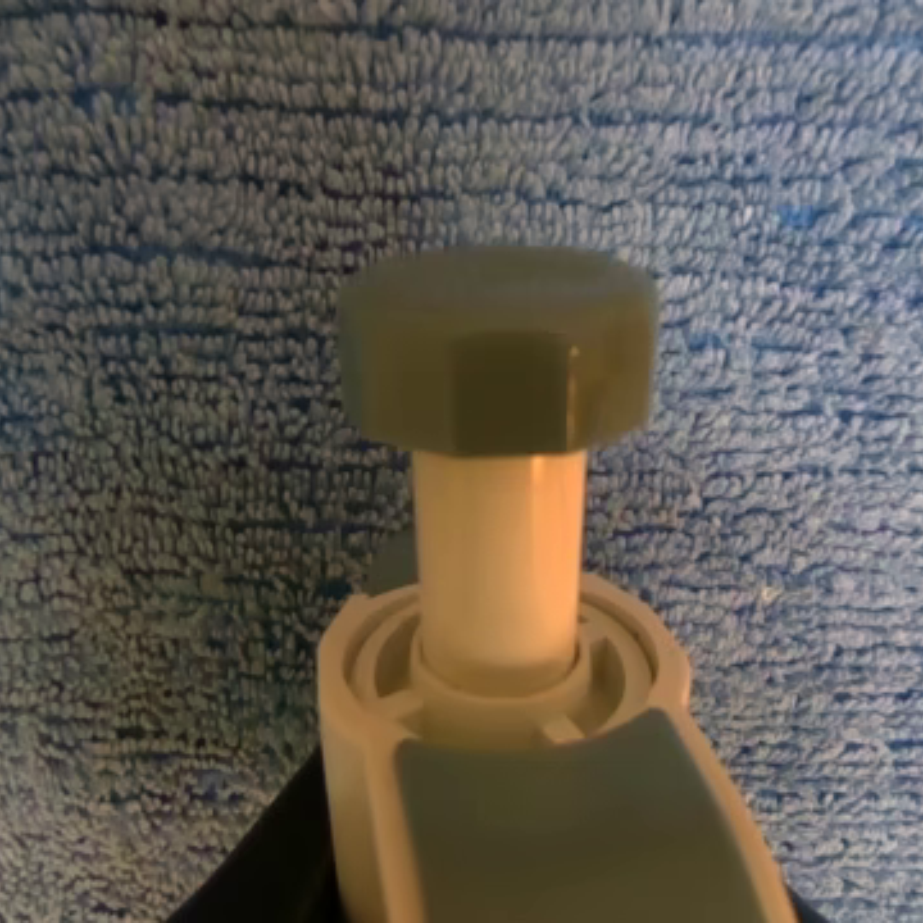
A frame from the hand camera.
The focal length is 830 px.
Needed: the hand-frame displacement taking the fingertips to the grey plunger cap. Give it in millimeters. For the jaws to reach the grey plunger cap, they need to travel 3 millimetres to the right, 57 millimetres up and 13 millimetres back.
